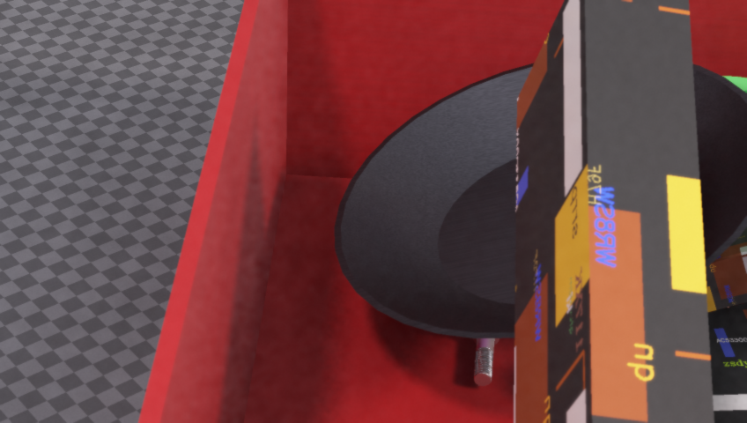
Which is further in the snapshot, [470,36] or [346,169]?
[346,169]

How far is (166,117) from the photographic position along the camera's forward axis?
33.39 inches

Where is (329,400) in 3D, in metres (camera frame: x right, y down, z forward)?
(-0.019, 0.081, 0.663)

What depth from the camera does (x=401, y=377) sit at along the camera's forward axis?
0.677 metres

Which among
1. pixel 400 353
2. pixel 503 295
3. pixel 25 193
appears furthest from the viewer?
pixel 25 193

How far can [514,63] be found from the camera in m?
0.757

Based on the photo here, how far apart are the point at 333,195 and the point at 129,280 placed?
11.9 cm

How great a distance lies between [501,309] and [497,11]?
0.186 m

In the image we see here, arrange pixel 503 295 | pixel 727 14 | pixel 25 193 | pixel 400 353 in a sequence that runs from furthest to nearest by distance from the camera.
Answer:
pixel 25 193 → pixel 727 14 → pixel 400 353 → pixel 503 295

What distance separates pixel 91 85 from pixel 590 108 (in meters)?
0.438

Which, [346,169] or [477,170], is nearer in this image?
[477,170]

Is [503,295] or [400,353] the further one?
[400,353]

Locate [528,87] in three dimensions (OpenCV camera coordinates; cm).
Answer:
(5.9, -4.7, 58.9)

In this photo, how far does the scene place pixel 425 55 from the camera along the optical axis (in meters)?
0.758

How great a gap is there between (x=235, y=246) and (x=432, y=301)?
9.2 centimetres

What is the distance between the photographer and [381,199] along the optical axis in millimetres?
678

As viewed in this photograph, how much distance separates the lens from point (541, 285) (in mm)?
527

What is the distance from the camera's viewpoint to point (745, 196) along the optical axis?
0.602m

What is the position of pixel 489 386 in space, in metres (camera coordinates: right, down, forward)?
(0.051, 0.076, 0.675)

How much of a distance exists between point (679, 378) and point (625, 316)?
0.024 m

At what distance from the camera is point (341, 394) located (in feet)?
2.188

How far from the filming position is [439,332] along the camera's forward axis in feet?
1.925

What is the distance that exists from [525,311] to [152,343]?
21.5 cm
